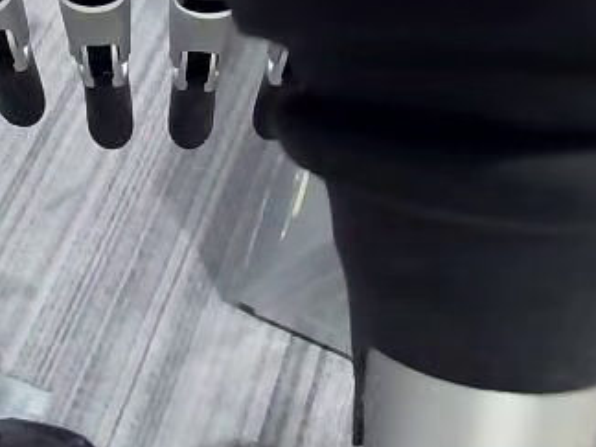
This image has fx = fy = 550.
Answer this for the image: pixel (137, 124) closer to the camera than pixel (378, 229)?
1: Yes
2: No
=> 2
Find the depth of pixel (10, 113).
1: 23.2 cm
2: 16.3 cm
3: 33.0 cm
=> 2
What's the range from the camera to pixel (118, 76)?
1: 9.8 cm
2: 16.2 cm
3: 26.9 cm
4: 44.6 cm
=> 2
Compute the depth difference, pixel (124, 286) minus pixel (385, 269).
1: 82.6 cm
2: 26.1 cm
3: 146.8 cm
4: 46.4 cm
=> 4
camera to pixel (552, 118) distance pls
1: 16.2 cm
2: 3.0 cm
3: 5.3 cm
4: 9.2 cm
=> 3
need distance pixel (10, 113) to pixel (552, 118)
1: 16.0 cm
2: 24.0 cm
3: 35.9 cm
4: 10.7 cm
=> 1
